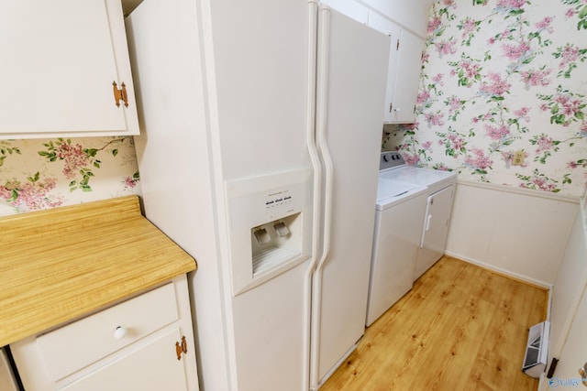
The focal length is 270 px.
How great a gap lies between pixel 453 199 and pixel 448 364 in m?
1.55

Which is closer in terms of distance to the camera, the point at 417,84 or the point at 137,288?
the point at 137,288

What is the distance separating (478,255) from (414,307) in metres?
1.05

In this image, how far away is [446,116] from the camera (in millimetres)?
2512

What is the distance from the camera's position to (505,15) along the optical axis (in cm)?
208

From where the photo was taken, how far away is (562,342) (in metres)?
1.33

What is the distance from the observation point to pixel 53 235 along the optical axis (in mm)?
1187

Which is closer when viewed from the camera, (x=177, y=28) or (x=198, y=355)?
(x=177, y=28)

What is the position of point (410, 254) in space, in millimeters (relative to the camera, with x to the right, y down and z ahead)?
(883, 443, 2014)

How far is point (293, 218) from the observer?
1008 millimetres

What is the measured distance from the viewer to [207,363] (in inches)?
42.4

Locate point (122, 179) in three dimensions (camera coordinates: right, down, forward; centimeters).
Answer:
(-90, -8, 140)

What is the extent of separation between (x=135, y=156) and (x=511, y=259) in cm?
307

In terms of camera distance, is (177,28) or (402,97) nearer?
(177,28)

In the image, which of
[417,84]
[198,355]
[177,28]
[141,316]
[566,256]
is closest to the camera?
[177,28]

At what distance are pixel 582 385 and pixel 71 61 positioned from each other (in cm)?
195

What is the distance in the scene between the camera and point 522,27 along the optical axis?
2031 millimetres

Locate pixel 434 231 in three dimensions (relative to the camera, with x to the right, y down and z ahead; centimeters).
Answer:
(124, 31, 234)

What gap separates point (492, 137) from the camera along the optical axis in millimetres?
2307

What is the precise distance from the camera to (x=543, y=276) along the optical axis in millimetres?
2275

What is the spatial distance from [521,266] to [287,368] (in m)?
2.39

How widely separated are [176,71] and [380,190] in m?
1.48

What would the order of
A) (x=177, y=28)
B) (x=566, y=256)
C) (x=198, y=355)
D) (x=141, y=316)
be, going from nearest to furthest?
(x=177, y=28), (x=141, y=316), (x=198, y=355), (x=566, y=256)
